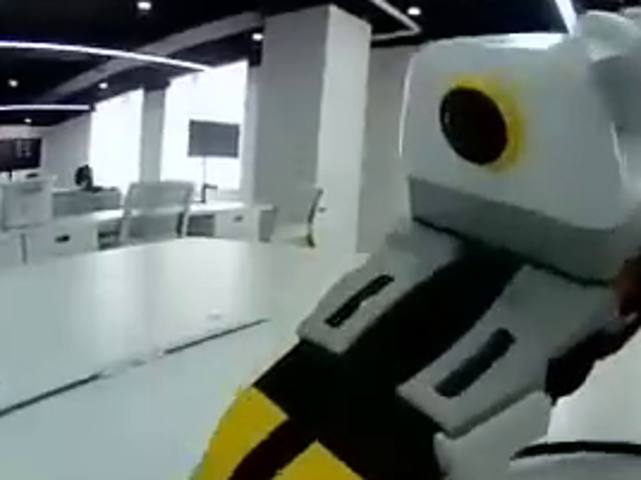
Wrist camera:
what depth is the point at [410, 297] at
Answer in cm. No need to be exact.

15 centimeters

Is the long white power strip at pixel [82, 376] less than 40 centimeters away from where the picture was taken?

yes

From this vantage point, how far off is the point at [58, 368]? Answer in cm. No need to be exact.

30 centimeters

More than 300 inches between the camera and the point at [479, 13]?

no

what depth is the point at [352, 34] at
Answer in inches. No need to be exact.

174 inches

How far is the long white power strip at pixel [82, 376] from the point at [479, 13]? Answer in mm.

5078 millimeters

